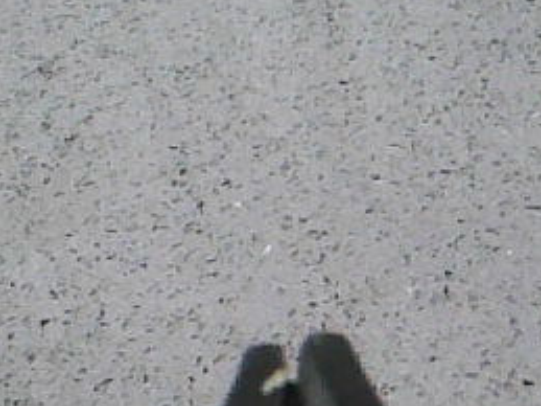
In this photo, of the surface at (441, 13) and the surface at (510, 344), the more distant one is the surface at (441, 13).
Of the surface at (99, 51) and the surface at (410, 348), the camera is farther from the surface at (99, 51).
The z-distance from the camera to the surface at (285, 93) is 334 mm.
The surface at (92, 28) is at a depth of 366 mm.
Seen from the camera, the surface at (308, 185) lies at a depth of 309 mm.
